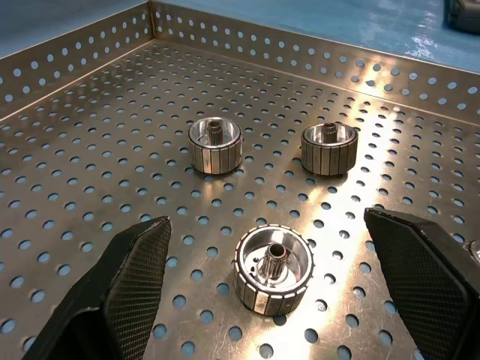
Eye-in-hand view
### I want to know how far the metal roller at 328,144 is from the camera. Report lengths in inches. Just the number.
8.5

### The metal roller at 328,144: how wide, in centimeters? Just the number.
4.1

